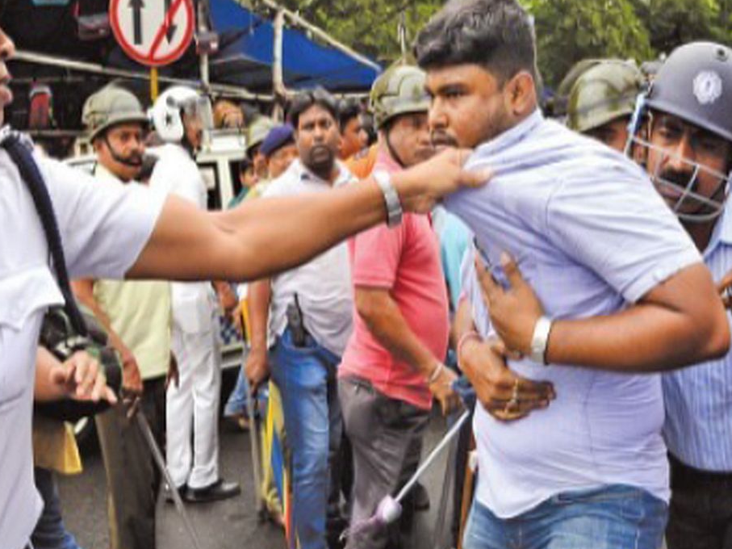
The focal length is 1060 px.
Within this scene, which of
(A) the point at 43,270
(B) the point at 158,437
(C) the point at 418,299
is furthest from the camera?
(B) the point at 158,437

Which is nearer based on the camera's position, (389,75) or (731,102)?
(731,102)

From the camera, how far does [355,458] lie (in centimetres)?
430

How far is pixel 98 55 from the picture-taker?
13916 mm

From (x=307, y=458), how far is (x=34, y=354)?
2705 mm

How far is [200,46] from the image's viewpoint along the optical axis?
13.2 m

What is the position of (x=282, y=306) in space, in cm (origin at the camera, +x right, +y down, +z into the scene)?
(-38, 14, 480)

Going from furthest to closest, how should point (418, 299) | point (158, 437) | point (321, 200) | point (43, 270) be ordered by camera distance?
1. point (158, 437)
2. point (418, 299)
3. point (321, 200)
4. point (43, 270)

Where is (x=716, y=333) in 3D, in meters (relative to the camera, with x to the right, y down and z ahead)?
(0.72, 0.12, 2.19)

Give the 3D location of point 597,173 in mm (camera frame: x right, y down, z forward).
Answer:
(485, -210, 2226)

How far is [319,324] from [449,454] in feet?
2.91

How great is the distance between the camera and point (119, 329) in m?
4.87

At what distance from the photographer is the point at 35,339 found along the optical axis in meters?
2.00

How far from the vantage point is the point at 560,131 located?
7.84 ft

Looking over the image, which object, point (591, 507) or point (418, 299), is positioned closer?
point (591, 507)

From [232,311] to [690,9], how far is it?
21335 millimetres

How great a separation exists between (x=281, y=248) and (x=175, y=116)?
4.61 m

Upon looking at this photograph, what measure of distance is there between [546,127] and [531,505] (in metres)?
0.87

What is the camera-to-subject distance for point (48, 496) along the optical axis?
150 inches

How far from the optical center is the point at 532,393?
2413 millimetres

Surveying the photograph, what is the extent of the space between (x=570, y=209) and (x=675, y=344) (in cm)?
35

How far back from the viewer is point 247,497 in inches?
248
